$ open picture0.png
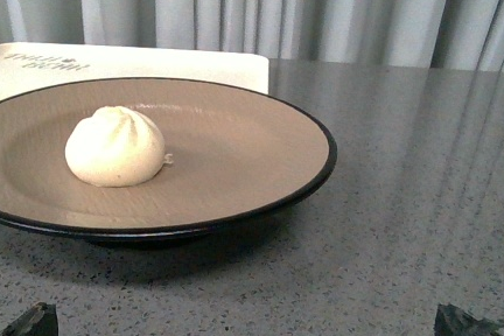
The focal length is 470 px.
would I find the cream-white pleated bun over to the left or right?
Left

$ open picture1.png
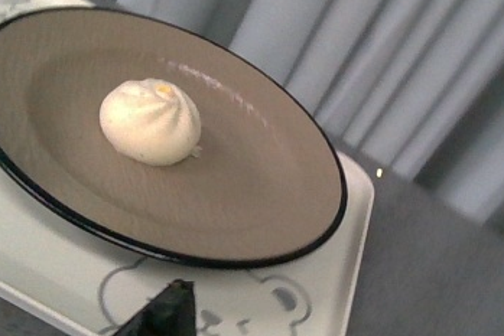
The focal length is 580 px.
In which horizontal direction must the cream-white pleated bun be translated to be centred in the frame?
Right

